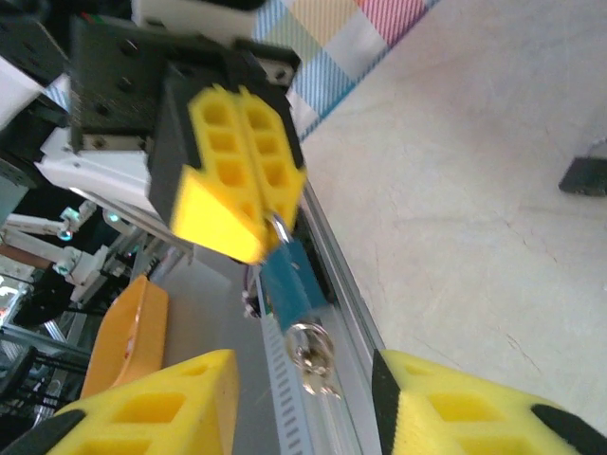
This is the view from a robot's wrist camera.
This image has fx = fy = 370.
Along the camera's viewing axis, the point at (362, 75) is 27.4 in out.
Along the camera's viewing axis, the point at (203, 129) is 5.1 in out.
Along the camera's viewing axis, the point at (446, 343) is 11.9 in out.
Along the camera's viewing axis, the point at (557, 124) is 13.1 in out.
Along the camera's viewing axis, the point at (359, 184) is 19.7 in out.
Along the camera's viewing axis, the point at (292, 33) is 24.9 in out.
